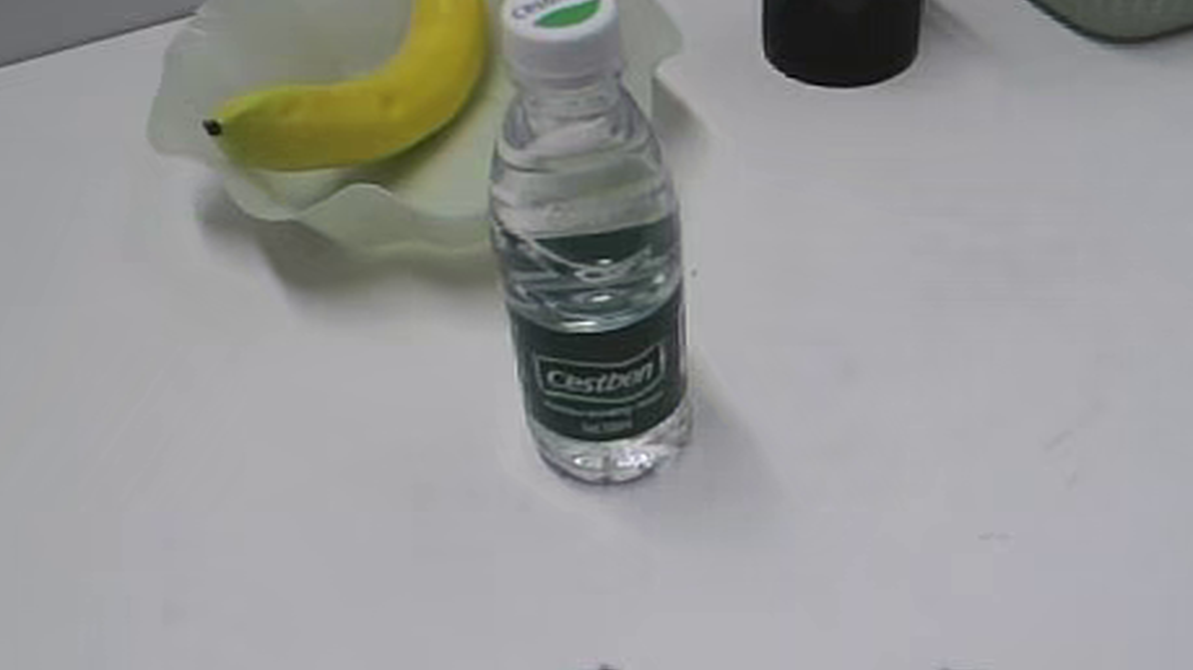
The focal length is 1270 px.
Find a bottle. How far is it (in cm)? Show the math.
Location: (583, 216)
Edge pixels: (496, 240), (676, 220)
Span in pixels = sqrt((676 - 496)^2 + (240 - 220)^2) = 181 px
True span: about 5.4 cm
Distance from the camera = focal length * true span / span in pixels = 1270 * 5.4 / 181 = 37.9 cm
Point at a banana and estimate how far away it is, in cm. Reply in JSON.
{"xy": [370, 118], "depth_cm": 52.9}
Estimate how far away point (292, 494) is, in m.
0.447
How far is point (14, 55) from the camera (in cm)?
62.7
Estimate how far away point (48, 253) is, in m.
0.532
